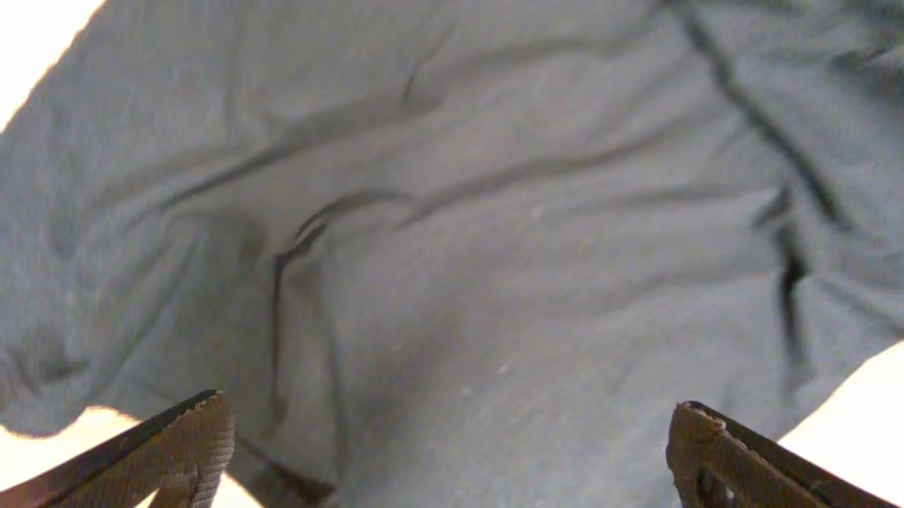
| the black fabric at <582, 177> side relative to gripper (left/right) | right |
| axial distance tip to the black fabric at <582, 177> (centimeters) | 17.5 |
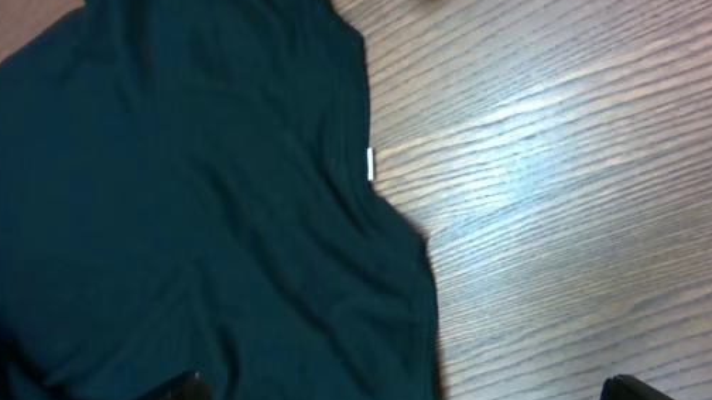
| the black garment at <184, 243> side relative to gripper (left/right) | left |
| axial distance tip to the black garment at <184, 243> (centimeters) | 31.3 |
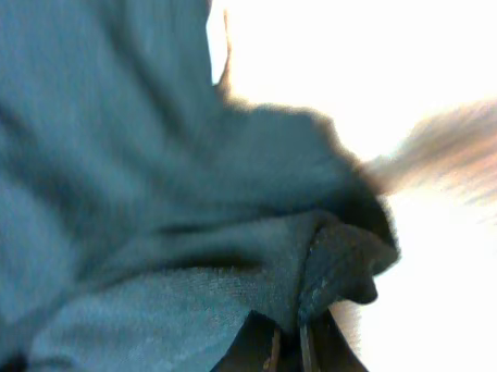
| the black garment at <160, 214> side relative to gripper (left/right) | left |
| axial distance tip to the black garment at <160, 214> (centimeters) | 6.7 |
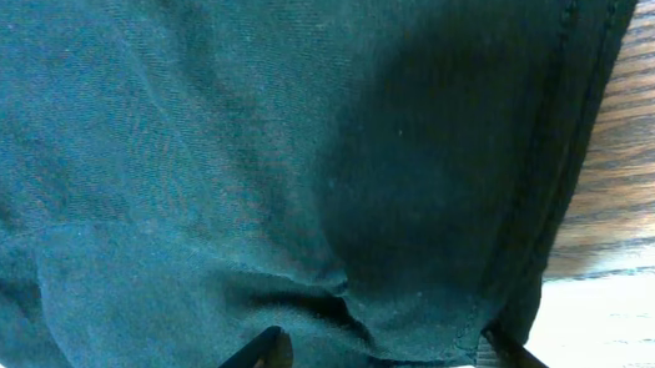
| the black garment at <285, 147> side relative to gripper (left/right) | left |
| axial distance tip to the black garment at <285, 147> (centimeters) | 3.5 |
